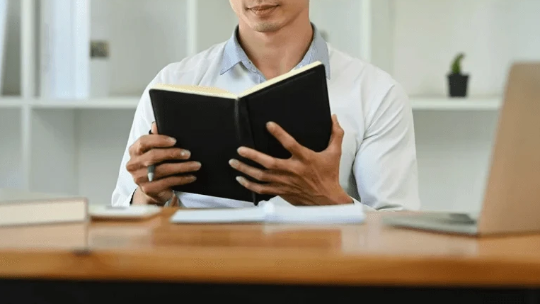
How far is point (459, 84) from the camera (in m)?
5.49
